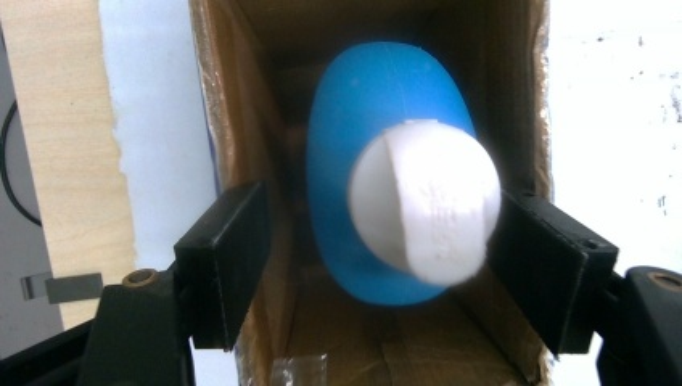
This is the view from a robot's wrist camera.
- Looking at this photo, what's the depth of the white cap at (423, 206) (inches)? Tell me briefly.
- Maybe 3 in.
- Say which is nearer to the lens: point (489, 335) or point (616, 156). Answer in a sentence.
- Point (489, 335) is closest.
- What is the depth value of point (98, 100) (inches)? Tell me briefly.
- 11 in, roughly.
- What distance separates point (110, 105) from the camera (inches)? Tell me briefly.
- Looks like 11 in.
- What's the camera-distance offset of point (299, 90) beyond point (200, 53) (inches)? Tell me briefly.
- Roughly 6 in.
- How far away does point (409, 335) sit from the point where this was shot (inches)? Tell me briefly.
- Roughly 6 in.
